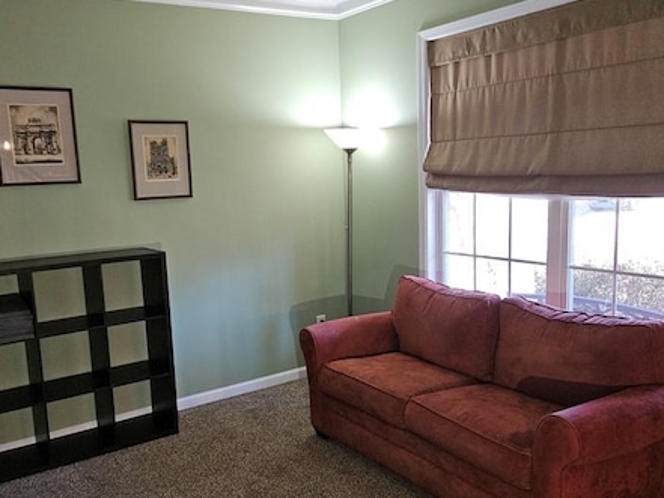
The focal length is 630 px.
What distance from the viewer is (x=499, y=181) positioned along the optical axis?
133 inches

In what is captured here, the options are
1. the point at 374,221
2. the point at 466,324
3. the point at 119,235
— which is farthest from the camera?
the point at 374,221

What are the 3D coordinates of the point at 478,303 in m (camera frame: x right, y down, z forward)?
(0.71, 0.27, 3.08)

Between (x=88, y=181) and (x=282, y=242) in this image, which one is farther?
(x=282, y=242)

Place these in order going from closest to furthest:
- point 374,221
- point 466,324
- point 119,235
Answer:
point 466,324 < point 119,235 < point 374,221

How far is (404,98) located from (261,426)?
2.17 meters

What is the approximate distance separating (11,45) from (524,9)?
2595mm

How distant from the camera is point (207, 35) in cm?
383

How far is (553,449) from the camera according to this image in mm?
2115

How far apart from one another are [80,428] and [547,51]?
10.6ft

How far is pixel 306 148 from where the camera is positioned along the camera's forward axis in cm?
431

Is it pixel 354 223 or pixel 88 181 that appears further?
pixel 354 223

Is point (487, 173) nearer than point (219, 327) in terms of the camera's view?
Yes

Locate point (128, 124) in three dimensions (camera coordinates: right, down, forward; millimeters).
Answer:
(-1163, -712, 3599)

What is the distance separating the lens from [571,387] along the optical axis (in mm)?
2575

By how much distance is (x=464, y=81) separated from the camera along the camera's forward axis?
11.6ft

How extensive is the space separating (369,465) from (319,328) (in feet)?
2.46

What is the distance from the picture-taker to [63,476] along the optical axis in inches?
122

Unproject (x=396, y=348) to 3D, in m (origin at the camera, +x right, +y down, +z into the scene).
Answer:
(0.36, 0.55, 3.48)

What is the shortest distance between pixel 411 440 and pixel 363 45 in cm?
262

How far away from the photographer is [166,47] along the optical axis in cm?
370

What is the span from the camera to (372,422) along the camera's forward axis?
298 centimetres

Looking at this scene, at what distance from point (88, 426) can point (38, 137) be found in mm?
1670
